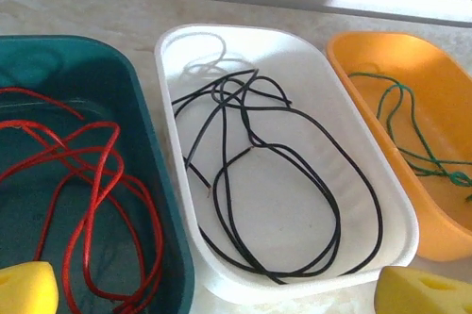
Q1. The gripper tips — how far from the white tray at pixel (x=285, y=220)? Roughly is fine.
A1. About 22 cm

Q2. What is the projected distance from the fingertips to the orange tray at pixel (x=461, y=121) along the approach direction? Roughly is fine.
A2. About 30 cm

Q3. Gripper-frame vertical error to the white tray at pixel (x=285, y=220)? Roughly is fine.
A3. Down: 12 cm

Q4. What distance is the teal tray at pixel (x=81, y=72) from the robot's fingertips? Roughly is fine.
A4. About 26 cm

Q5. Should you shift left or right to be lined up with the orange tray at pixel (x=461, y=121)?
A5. Right

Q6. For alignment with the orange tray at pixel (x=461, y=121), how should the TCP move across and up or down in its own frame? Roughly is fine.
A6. Right: 26 cm, then down: 8 cm

